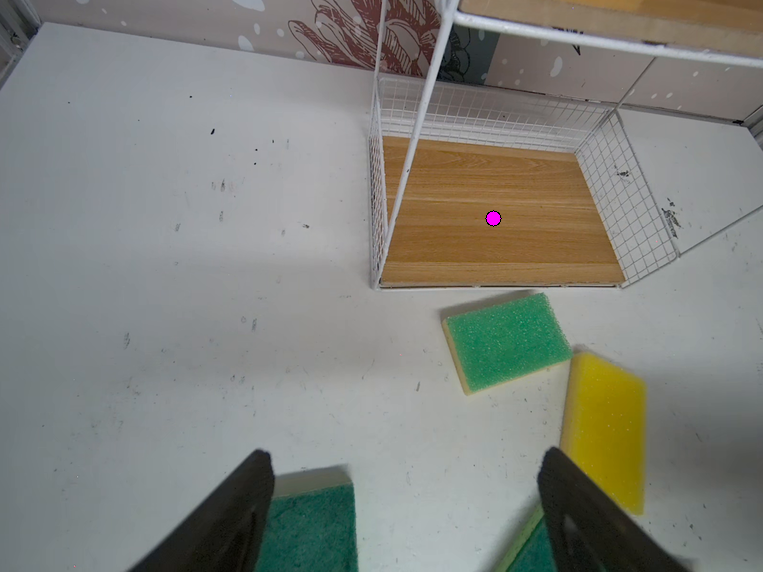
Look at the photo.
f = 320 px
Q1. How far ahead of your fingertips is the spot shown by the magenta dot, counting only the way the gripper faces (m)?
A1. About 0.308 metres

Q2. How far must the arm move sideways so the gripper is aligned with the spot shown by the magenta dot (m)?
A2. 0.110 metres right

